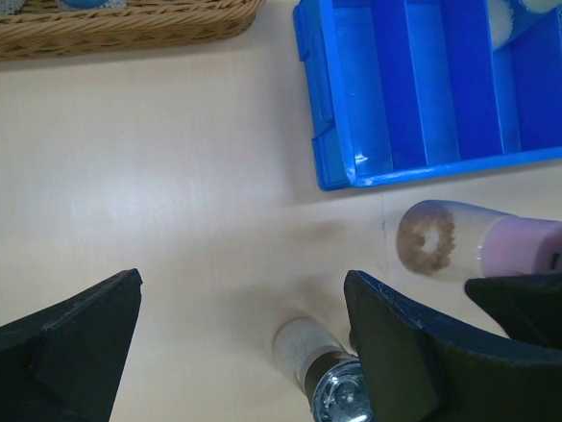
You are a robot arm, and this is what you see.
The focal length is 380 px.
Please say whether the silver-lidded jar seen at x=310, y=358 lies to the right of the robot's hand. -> yes
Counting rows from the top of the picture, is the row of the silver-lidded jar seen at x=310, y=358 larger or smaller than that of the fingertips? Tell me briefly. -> The row number is larger for the silver-lidded jar seen at x=310, y=358.
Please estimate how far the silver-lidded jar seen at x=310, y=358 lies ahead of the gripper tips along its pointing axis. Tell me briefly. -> The silver-lidded jar seen at x=310, y=358: 33 millimeters.
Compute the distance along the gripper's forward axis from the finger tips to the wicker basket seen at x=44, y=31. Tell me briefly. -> I'd say 224 millimeters.
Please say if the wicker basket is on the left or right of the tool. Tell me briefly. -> From what I can see, left.
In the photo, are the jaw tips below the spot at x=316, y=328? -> No.
